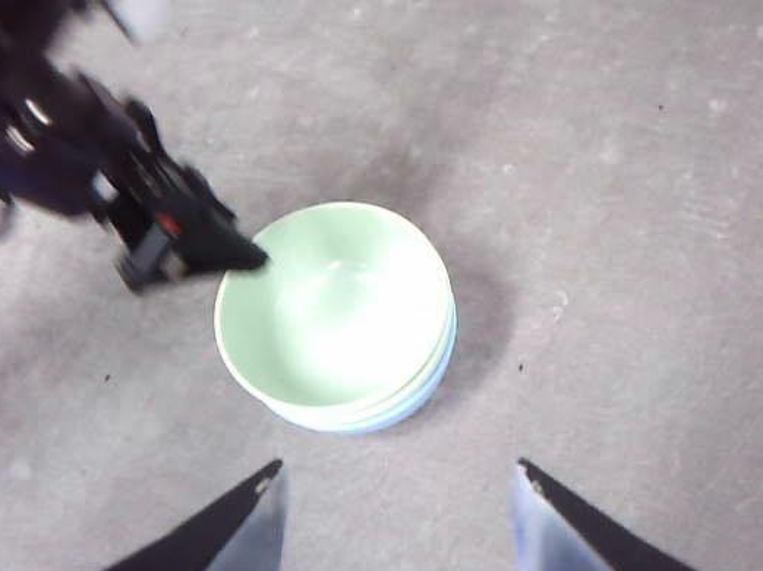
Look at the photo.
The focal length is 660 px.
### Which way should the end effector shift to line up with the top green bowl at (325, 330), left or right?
Left

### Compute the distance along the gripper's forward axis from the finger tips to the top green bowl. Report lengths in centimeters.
30.3 cm

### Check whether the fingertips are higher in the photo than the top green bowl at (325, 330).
No

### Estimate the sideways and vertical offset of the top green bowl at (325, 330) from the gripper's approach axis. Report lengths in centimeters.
5.0 cm left, 7.6 cm down

